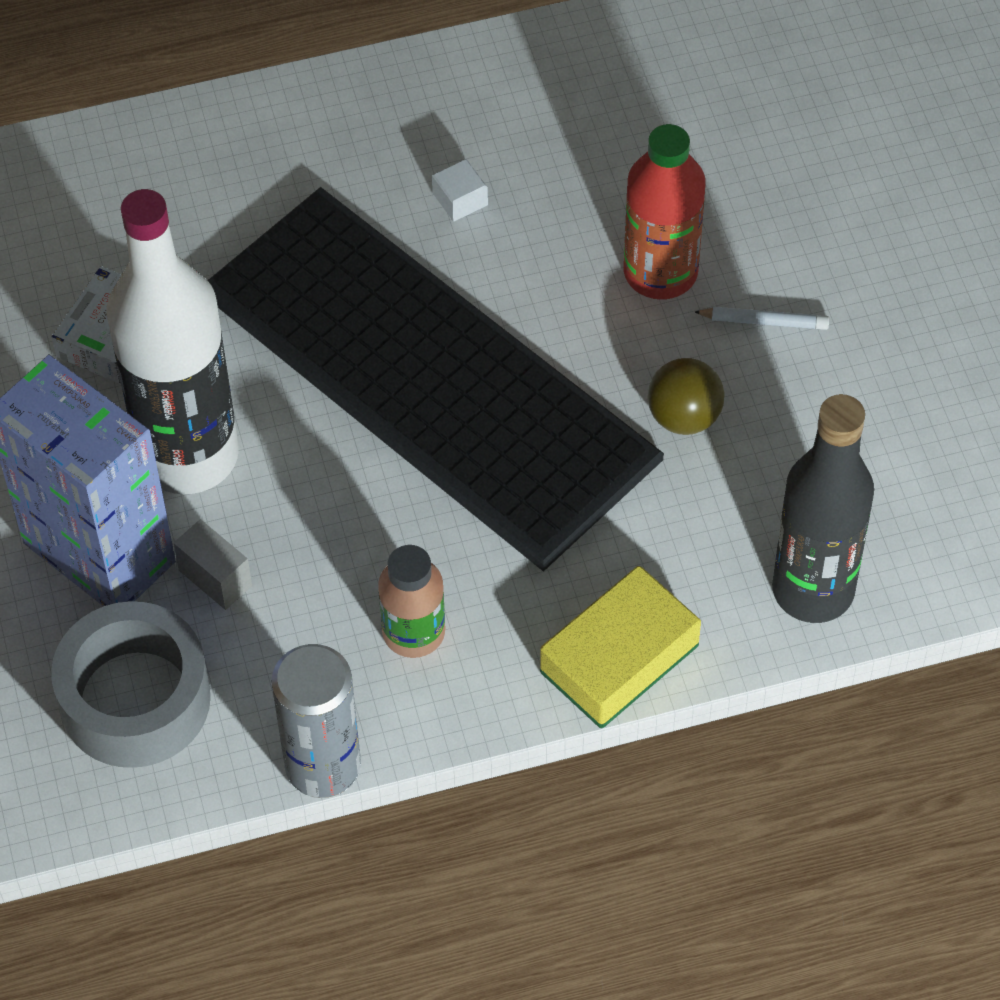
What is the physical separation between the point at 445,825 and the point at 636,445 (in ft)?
3.000

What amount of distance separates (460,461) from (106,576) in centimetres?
27.9

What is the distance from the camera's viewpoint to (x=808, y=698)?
10.220ft

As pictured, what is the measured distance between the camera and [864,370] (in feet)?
7.462

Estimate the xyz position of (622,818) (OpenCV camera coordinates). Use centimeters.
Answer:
(12.3, 32.1, 304.7)

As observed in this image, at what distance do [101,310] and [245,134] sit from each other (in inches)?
8.45

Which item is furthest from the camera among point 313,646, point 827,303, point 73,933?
point 73,933

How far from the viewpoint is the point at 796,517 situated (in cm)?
205.8

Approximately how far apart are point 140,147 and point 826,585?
0.672m

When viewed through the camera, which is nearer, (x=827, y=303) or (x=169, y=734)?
(x=169, y=734)

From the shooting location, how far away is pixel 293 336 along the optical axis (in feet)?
7.461

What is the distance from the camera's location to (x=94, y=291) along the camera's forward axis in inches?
89.84

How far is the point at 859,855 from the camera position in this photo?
3024mm

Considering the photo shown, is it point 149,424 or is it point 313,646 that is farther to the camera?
point 149,424

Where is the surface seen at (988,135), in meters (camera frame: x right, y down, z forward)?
(0.386, -0.288, 2.388)

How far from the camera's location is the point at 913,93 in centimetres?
241.1

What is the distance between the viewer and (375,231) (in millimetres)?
2327

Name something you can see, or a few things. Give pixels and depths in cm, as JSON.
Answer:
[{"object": "can", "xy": [317, 720], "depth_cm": 199.0}, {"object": "bottle", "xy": [825, 518], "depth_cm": 204.2}]
